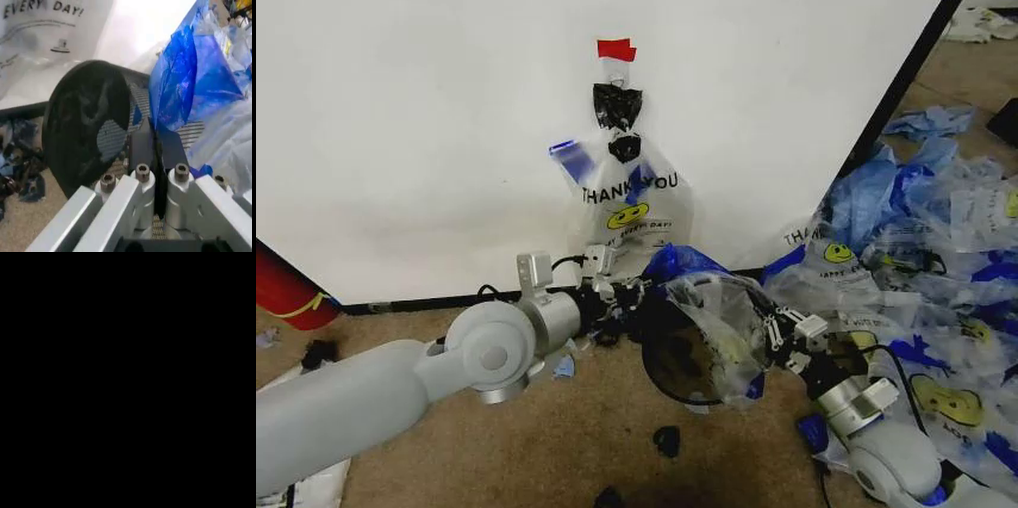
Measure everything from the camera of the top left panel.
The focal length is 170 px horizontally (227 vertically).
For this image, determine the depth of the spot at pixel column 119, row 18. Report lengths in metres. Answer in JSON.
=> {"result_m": 0.392}
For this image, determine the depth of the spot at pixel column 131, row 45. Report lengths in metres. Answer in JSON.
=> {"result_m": 0.498}
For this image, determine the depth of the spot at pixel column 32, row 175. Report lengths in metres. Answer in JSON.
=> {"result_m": 0.450}
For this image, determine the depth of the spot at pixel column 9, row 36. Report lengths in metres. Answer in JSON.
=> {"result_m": 0.256}
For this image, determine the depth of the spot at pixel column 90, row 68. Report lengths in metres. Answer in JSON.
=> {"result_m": 0.290}
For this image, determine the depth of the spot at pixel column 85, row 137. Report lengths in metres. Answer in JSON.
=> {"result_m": 0.322}
